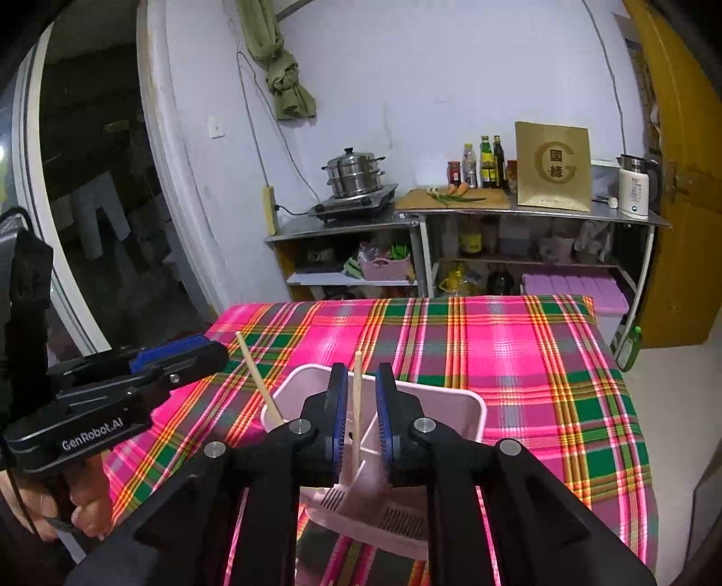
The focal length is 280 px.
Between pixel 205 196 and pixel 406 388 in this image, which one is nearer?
pixel 406 388

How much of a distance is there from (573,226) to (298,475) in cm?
149.7

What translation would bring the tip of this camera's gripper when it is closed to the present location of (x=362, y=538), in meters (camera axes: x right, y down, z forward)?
(0.002, 0.171, 0.048)

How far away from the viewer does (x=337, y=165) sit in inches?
44.04

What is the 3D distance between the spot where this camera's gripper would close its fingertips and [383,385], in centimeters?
2.8

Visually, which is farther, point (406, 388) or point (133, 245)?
point (133, 245)

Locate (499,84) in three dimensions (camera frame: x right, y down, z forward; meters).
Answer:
(0.667, -1.034, 0.882)

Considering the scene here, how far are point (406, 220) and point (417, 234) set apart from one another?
0.229 ft

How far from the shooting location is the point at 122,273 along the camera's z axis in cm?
208.3

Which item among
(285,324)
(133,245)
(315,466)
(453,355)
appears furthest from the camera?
(133,245)

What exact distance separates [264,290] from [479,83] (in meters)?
1.488

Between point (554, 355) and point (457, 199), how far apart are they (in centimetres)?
78.4

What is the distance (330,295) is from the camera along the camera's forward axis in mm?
1569

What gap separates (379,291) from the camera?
149.8cm

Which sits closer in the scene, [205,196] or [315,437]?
[315,437]

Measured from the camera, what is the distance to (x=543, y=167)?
0.709m

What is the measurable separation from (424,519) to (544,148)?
102.3 cm

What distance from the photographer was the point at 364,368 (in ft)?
1.306

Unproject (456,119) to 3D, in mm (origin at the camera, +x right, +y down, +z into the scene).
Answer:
(471, -889, 1072)

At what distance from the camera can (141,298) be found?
2.326 meters

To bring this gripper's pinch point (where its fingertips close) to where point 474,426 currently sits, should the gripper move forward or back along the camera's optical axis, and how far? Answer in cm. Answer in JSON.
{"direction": "forward", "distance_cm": 1.9}

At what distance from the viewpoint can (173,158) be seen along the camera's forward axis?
0.824 meters

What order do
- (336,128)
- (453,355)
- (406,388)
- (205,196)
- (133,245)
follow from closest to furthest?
(406,388) → (453,355) → (205,196) → (336,128) → (133,245)

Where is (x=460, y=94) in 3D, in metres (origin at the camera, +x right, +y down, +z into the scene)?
(0.487, -1.000, 0.992)

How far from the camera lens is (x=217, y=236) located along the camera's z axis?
1038 mm

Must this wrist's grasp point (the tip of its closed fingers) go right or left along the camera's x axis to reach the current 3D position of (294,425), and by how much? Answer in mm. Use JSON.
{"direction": "left", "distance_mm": 21}

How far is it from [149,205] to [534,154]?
324.0 cm
